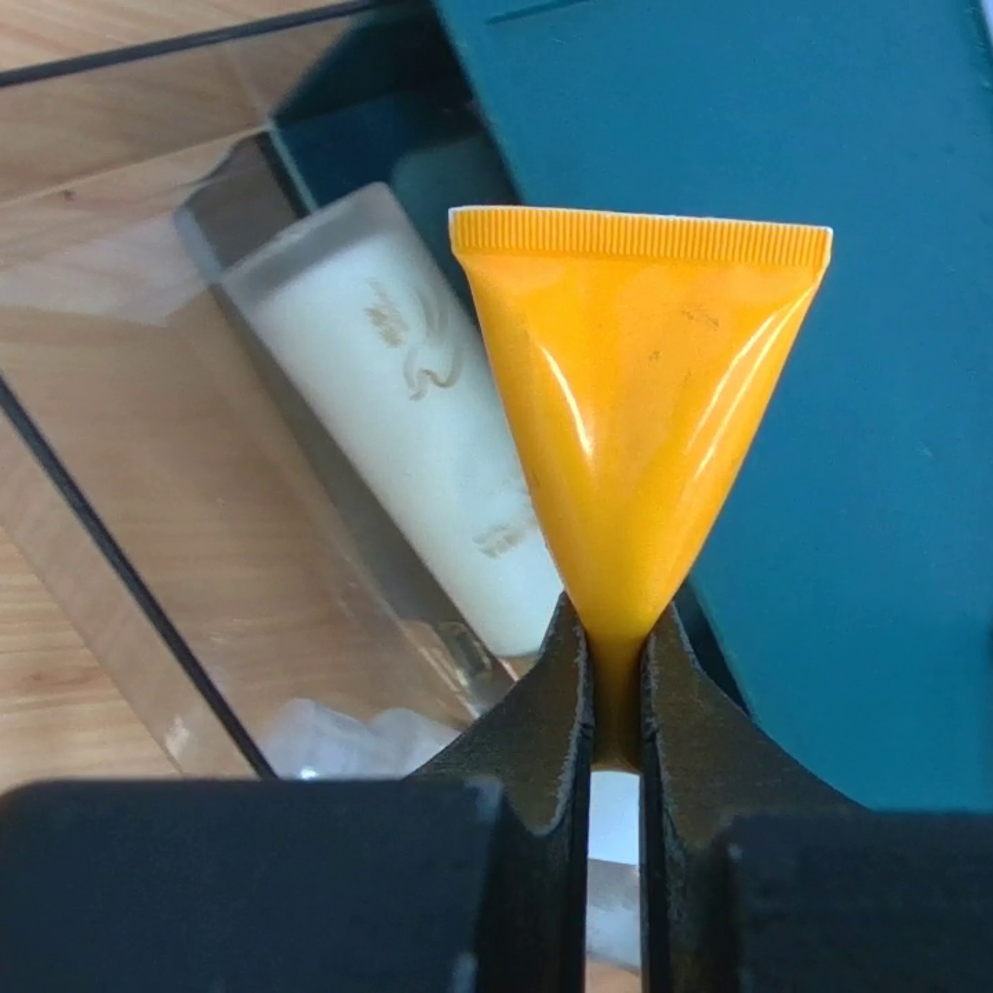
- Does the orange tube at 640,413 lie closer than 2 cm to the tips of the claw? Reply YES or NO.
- NO
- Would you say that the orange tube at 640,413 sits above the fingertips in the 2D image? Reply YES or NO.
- YES
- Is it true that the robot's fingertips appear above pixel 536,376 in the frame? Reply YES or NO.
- NO
